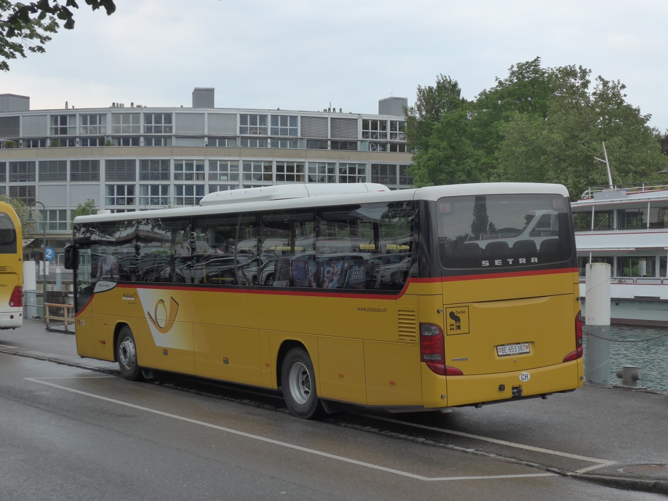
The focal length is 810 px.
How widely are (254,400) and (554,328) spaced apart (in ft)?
17.0

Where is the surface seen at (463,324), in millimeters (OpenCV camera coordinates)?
(1452, 830, 9055)

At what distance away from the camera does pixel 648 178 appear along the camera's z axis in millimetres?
52594

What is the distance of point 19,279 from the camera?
23.2m

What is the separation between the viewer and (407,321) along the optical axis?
925 centimetres

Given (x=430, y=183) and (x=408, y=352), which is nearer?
(x=408, y=352)

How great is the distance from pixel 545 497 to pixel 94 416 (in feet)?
22.0

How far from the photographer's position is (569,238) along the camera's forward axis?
32.4 feet

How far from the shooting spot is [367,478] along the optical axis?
7.77m

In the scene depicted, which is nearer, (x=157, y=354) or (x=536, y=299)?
(x=536, y=299)

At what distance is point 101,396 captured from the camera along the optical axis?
13.2 m

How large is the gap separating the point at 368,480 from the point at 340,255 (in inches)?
132

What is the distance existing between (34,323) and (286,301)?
2041 centimetres

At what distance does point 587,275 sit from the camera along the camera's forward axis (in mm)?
13688

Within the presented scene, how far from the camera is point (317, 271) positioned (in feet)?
34.9

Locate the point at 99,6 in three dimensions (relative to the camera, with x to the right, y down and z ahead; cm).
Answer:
(-206, -215, 713)

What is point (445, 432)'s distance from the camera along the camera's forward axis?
1000cm

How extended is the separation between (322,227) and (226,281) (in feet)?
8.15

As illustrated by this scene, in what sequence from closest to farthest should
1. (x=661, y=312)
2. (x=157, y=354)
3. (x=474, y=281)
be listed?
(x=474, y=281) → (x=157, y=354) → (x=661, y=312)

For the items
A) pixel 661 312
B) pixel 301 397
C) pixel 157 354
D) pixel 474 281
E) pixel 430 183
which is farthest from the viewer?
pixel 430 183

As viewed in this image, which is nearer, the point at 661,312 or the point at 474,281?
the point at 474,281

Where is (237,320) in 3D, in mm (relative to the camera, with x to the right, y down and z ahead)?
(-1439, 1047, 12148)

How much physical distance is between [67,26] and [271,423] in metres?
5.71
